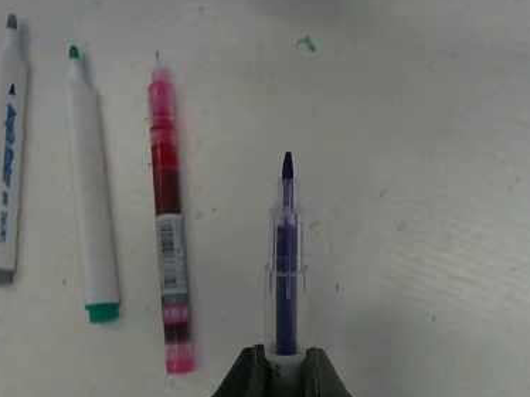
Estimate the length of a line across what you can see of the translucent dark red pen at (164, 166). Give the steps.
True size ≈ 12.6 cm
Edge pixels: (156, 51), (180, 372)
Apparent size = √((180 - 156)² + (372 - 51)²) = 322 px
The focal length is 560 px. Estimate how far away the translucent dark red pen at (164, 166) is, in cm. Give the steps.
Depth = focal length · true size / apparent size = 560 · 12.6 / 322 = 21.9 cm
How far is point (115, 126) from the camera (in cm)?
22.2
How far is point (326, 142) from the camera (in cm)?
20.6
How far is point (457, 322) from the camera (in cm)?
19.3
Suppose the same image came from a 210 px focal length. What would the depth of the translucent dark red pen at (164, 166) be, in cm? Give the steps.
Depth = focal length · true size / apparent size = 210 · 12.6 / 322 = 8.2 cm
